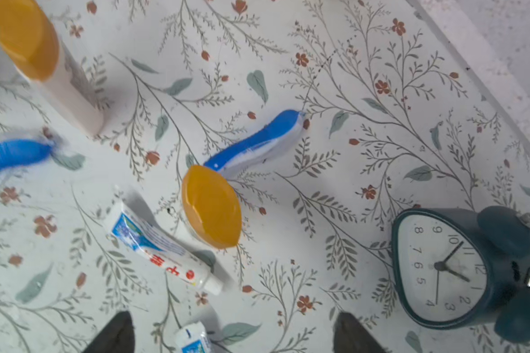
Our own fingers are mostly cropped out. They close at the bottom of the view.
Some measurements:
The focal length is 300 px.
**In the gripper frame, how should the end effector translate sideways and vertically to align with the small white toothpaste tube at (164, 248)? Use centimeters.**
5.6 left, 7.5 down

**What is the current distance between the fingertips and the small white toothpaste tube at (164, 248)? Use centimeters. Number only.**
15.2

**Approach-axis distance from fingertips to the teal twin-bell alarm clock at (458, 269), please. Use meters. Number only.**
0.108

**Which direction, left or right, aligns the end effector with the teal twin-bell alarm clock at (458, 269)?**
right

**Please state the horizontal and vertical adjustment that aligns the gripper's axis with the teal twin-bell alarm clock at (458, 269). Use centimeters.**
16.9 right, 8.2 down

